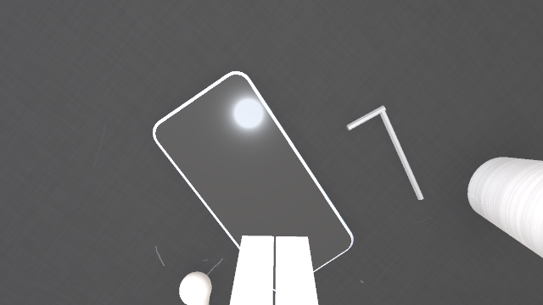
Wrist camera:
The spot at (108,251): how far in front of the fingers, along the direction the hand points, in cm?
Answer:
7 cm.
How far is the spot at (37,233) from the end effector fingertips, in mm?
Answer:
175 mm.
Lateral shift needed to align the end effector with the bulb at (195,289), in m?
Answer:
Left: 0.05 m.
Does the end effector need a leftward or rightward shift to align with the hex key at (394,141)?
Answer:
Right.
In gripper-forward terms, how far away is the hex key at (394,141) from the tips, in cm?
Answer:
10 cm.
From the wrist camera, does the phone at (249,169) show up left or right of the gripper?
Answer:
Left.
